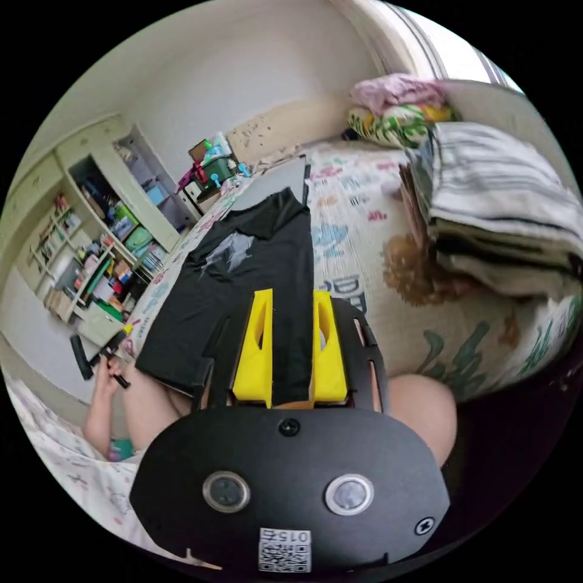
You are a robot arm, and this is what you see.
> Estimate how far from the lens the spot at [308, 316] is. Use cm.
35.9 cm
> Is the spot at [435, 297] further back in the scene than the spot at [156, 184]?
no
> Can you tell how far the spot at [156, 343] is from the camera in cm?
51.2 cm
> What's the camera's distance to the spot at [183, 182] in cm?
210.0 cm
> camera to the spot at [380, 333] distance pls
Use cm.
28.2 cm
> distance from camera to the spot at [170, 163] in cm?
220.2 cm
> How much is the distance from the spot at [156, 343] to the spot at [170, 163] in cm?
363.4 cm
